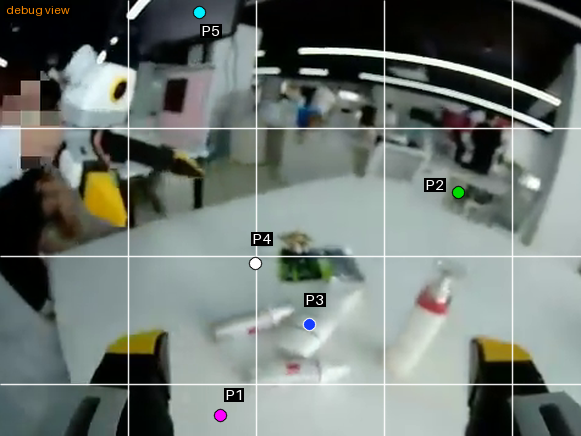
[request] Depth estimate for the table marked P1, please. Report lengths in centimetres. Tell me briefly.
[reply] Looks like 21.1 cm.
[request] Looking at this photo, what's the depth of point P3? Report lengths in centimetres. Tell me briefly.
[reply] Around 32.2 cm.
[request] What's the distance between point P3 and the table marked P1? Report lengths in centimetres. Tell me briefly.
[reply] Roughly 16.8 cm.
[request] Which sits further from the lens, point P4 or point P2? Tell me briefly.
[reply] Point P2 is the more distant one.
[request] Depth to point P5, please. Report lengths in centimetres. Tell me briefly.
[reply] Approximately 45.7 cm.
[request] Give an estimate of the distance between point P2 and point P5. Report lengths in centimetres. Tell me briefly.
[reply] roughly 271.4 cm
